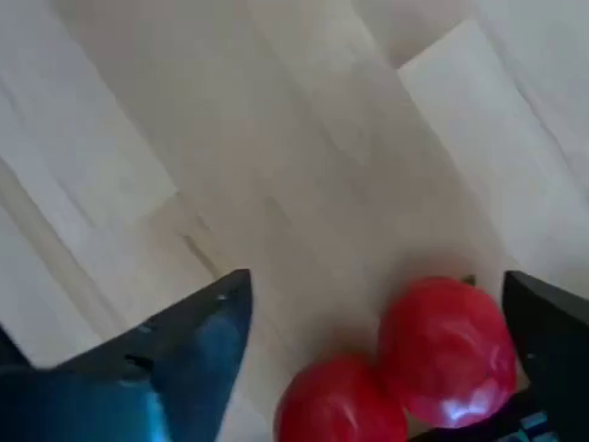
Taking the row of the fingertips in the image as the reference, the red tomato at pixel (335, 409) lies below it.
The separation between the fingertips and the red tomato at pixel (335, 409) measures 11 centimetres.
